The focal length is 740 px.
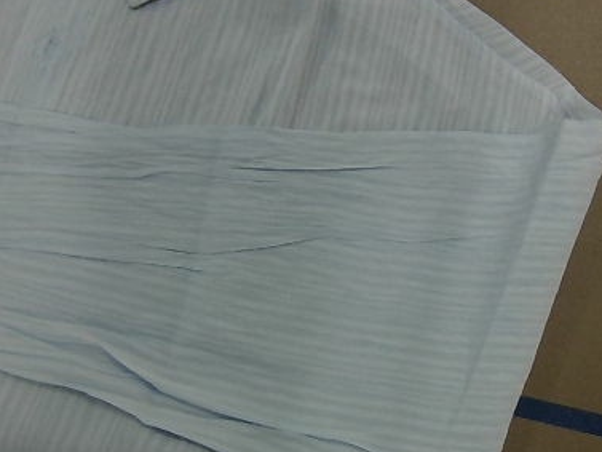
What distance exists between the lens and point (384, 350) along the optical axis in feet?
1.08

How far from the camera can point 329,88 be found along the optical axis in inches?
14.07

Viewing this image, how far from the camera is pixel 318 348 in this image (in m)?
0.33

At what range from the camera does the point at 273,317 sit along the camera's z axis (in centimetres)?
33.7

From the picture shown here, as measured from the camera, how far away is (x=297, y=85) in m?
0.36

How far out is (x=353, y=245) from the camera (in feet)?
1.12

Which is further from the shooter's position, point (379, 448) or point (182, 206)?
point (182, 206)

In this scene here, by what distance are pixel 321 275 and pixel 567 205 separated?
0.380 ft

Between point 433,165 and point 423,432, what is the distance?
0.12 meters

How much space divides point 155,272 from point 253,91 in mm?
96

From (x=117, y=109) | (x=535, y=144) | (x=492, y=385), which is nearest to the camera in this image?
(x=492, y=385)

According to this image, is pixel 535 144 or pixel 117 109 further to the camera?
pixel 117 109

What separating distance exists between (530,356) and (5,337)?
0.23 metres

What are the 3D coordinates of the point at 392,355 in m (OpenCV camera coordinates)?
(0.041, 0.059, 0.329)

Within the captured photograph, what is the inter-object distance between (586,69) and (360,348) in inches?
6.86

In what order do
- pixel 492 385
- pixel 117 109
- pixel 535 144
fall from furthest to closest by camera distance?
pixel 117 109
pixel 535 144
pixel 492 385

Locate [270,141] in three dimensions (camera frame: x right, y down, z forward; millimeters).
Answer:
(-14, -39, 352)

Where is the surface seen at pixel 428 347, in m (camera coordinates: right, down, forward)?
(0.058, 0.055, 0.328)

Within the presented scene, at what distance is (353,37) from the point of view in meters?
0.36

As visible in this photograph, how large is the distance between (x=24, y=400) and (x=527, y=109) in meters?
0.27

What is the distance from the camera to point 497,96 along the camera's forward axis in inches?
13.74

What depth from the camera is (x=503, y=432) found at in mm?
317

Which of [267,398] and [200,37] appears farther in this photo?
[200,37]
